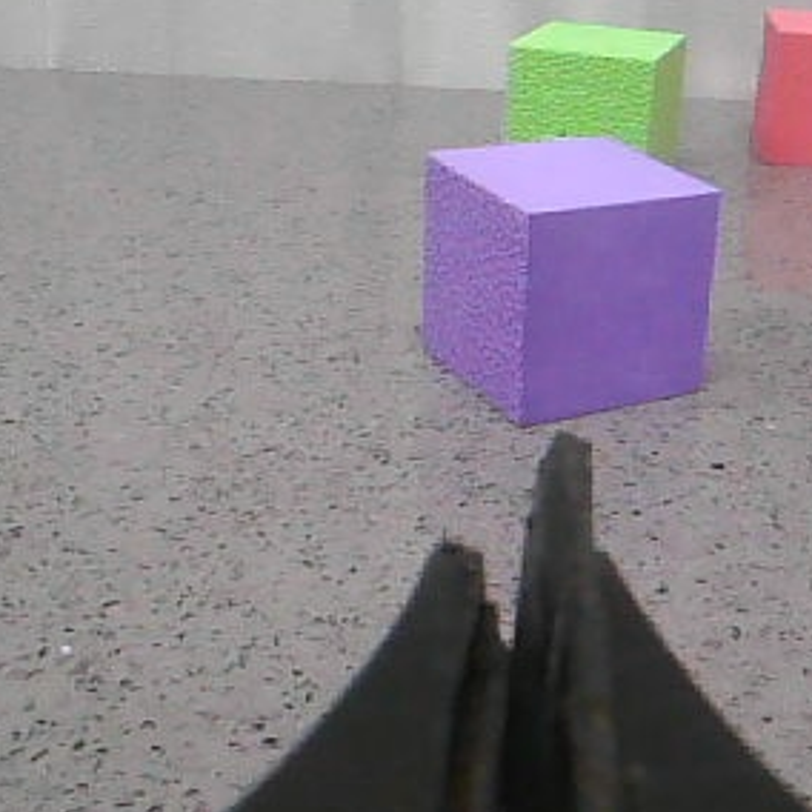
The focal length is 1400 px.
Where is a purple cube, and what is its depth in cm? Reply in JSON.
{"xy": [567, 244], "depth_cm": 35.5}
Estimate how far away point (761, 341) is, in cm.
43.3
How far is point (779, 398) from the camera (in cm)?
39.5
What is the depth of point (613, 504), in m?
0.33
